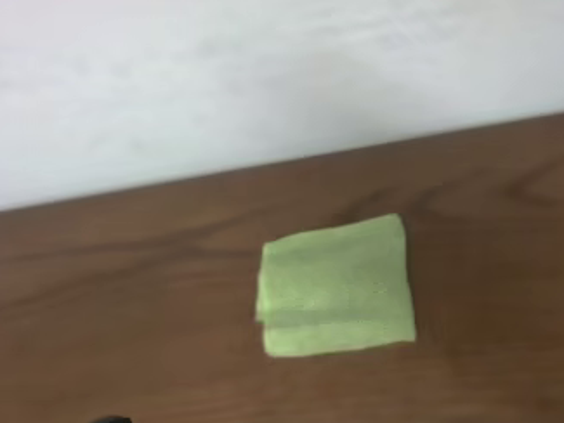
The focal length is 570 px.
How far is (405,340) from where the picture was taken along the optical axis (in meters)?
0.554

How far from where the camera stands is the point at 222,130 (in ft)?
2.426

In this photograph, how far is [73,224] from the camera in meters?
0.761

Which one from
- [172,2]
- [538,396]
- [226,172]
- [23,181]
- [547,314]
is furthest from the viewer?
[23,181]

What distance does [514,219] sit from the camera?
60.1 centimetres

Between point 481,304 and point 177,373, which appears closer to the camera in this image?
point 481,304

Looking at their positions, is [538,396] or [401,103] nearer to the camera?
[538,396]

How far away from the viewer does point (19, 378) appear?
0.655 m

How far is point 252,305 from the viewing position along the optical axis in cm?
62.9

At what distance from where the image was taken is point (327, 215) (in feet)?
2.197

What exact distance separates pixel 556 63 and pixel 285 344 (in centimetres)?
45.8

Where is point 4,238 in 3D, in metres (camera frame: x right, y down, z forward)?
(-0.339, 0.036, 0.777)

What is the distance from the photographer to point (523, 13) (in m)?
0.596

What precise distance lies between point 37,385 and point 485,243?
1.658 feet

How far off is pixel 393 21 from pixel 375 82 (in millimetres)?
82

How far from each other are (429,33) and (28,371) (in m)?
0.573

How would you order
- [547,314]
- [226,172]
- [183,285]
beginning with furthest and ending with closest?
[226,172]
[183,285]
[547,314]

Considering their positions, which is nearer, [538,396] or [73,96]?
[538,396]

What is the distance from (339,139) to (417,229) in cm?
18.2

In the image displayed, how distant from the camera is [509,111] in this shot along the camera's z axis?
0.703m

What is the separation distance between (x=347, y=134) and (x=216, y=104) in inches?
6.59

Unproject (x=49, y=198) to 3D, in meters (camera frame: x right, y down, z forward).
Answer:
(-0.305, -0.015, 0.830)

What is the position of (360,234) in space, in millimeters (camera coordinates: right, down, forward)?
(86, 26, 612)
